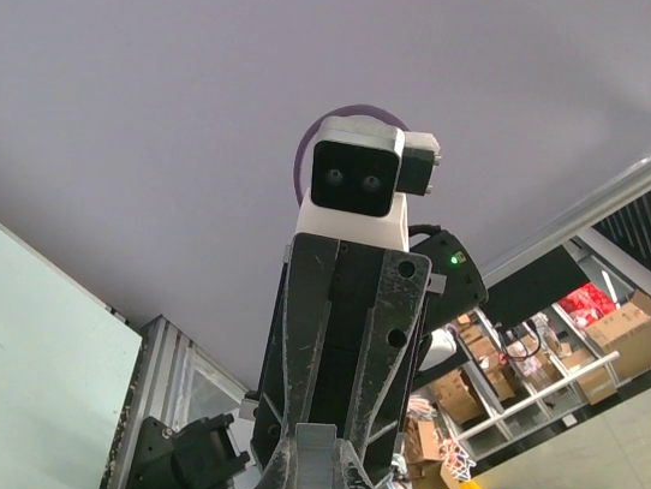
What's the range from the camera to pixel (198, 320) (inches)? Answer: Pixel (198, 320) sits about 29.9 inches away.
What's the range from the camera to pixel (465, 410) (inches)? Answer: Pixel (465, 410) sits about 139.0 inches away.
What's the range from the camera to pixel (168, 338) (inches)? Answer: Pixel (168, 338) sits about 27.9 inches away.
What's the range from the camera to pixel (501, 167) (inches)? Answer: Pixel (501, 167) sits about 29.1 inches away.
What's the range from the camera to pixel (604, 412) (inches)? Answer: Pixel (604, 412) sits about 127.7 inches away.
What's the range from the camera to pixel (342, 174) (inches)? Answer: Pixel (342, 174) sits about 7.9 inches away.
